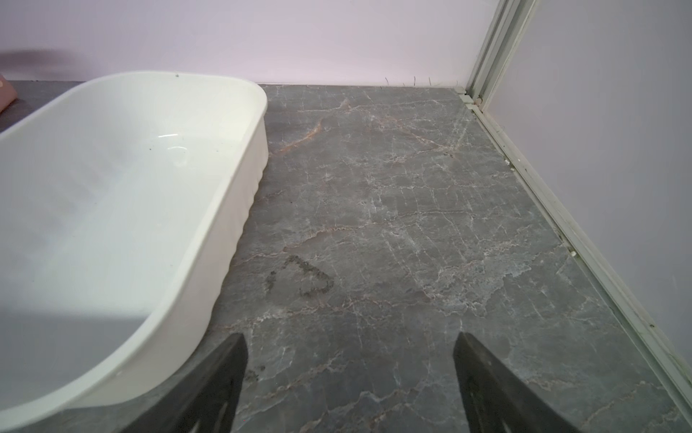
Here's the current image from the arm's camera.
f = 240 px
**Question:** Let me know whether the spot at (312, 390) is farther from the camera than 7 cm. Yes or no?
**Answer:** Yes

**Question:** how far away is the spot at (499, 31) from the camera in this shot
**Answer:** Around 36.0 cm.

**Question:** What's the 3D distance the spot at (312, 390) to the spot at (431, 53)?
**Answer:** Approximately 44.5 cm.

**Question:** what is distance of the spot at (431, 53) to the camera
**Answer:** 39.1 cm, roughly.

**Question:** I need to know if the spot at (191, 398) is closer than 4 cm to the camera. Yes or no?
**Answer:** No

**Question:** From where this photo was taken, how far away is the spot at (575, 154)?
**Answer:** It's roughly 26.7 cm from the lens.

